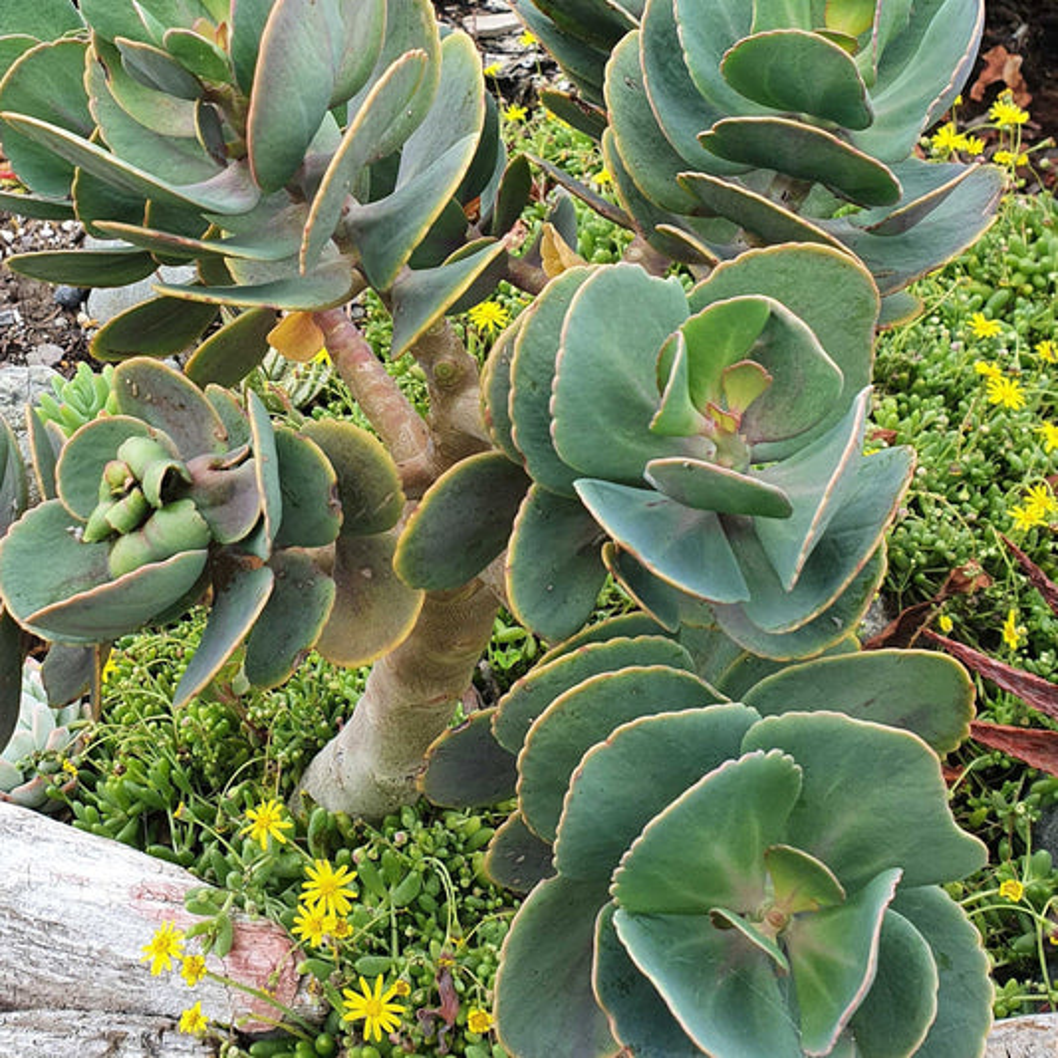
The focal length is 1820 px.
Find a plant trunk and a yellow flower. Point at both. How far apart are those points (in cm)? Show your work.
Plant trunk: at (403, 707), depth: about 64.3 cm
Yellow flower: at (374, 1009), depth: about 67.4 cm
Offset in the image plane: about 11.6 cm
Depth offset = 67.4 - 64.3 = 3.1 cm
Distance = sqrt(offset in the image plane^2 + depth offset^2) = sqrt(11.6^2 + 3.1^2) = 12.0 cm
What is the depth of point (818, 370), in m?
0.427
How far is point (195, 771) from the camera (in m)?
0.845
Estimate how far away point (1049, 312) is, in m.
0.966
